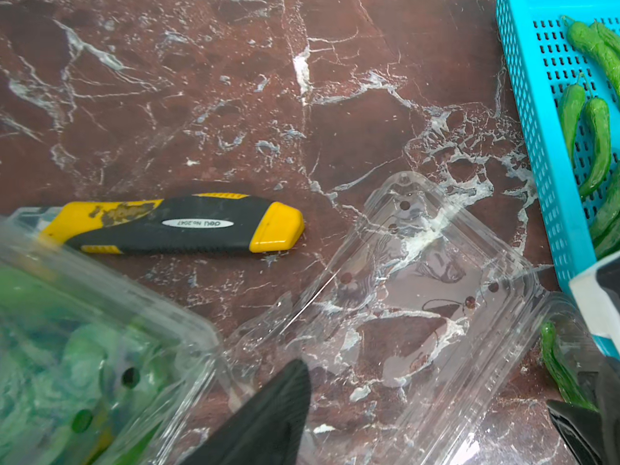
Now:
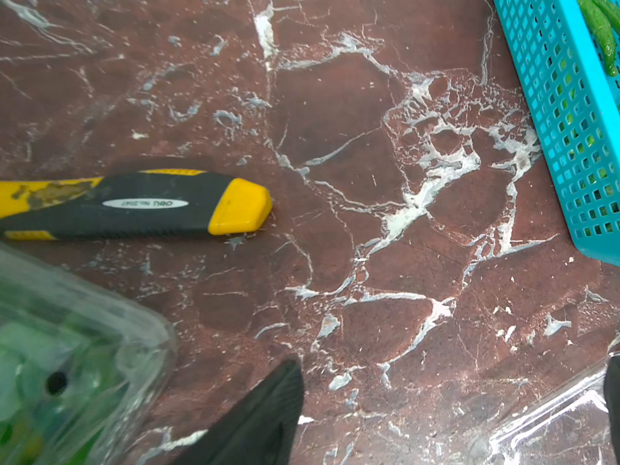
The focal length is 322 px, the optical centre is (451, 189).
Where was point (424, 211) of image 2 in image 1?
[441, 234]
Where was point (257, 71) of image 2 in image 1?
[294, 106]
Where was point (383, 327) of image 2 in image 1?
[401, 343]
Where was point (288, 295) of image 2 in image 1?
[315, 309]
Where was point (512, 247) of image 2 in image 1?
[523, 270]
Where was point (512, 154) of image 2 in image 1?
[523, 181]
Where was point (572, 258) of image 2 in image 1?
hidden
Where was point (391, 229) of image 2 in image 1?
[410, 251]
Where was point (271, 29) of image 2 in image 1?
[307, 68]
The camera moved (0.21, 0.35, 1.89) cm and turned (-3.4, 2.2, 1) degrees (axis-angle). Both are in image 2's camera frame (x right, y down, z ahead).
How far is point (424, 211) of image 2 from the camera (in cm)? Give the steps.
In image 1: (441, 234)
Lens distortion: small
With the camera's turn undone = (441, 234) rotated by (3.4, -2.2, -1) degrees = (429, 215)
Parallax in x = 429 − 424 = 5 px, too small to triangulate
Estimated depth ≈ 24.1 cm
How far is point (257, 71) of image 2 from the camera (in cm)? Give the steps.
In image 1: (294, 106)
Lens distortion: small, but non-square pixels can throw off triangulation
Estimated depth ≈ 23.0 cm
